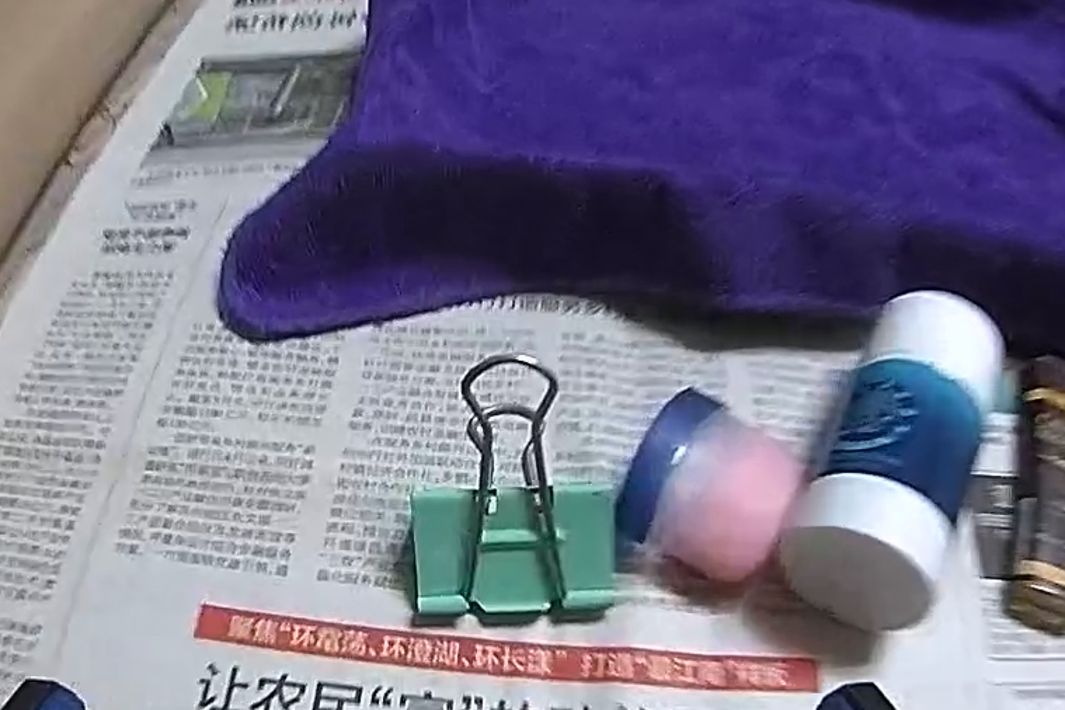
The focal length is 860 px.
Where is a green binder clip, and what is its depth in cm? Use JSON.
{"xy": [514, 556], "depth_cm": 17.5}
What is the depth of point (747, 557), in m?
0.171
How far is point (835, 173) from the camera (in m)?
0.249
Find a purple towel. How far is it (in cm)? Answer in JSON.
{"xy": [599, 93], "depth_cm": 27.4}
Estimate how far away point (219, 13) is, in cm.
33.6
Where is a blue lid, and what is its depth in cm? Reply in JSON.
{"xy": [677, 423], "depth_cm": 17.8}
